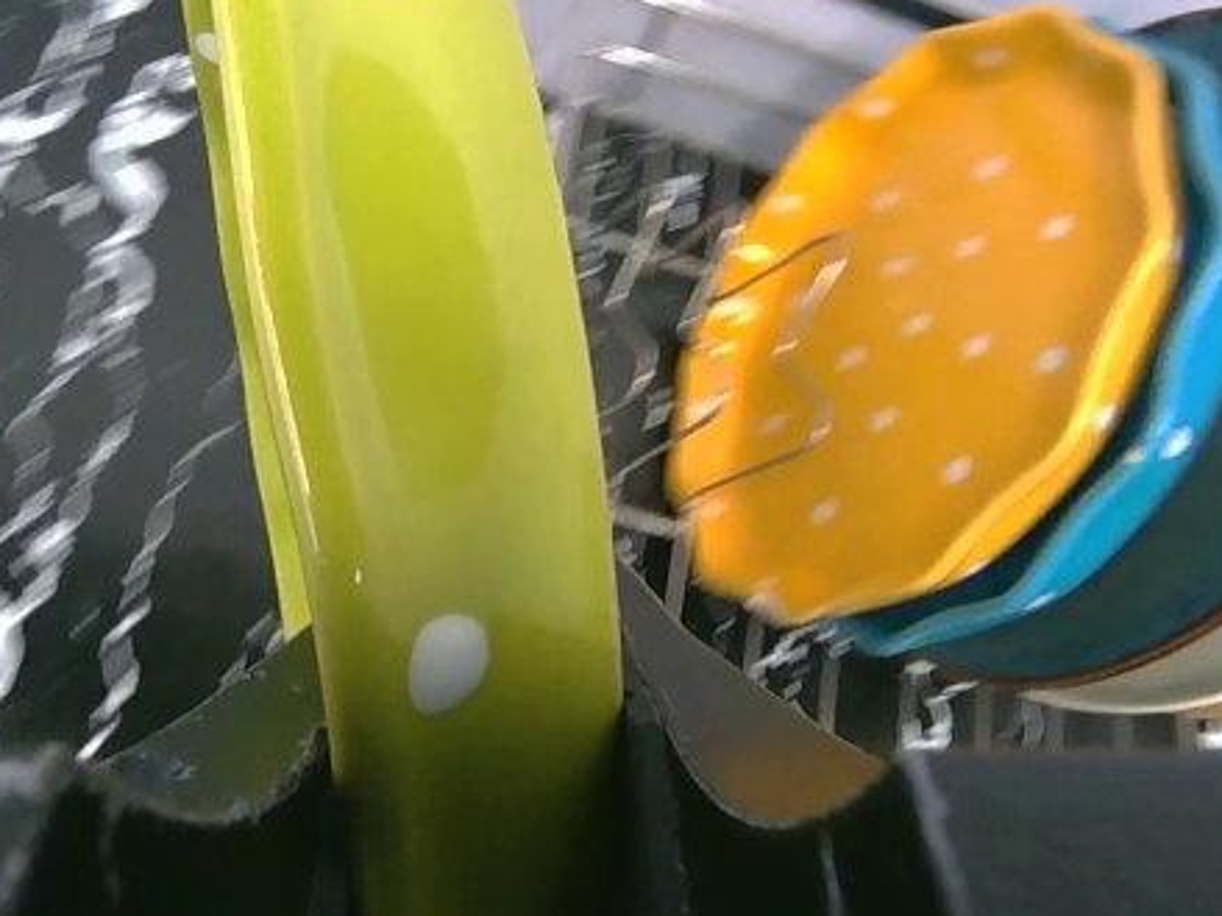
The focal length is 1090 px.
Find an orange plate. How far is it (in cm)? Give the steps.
Location: (942, 293)
Edges: (773, 616), (1087, 29)
Size in the image = sqrt((1087 - 773)^2 + (616 - 29)^2) = 666 px
Actual size: about 18.3 cm
Distance = focal length * actual size / size in the image = 1090 * 18.3 / 666 = 30.0 cm
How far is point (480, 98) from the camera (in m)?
0.08
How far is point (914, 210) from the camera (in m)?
0.34
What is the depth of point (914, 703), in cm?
40.6
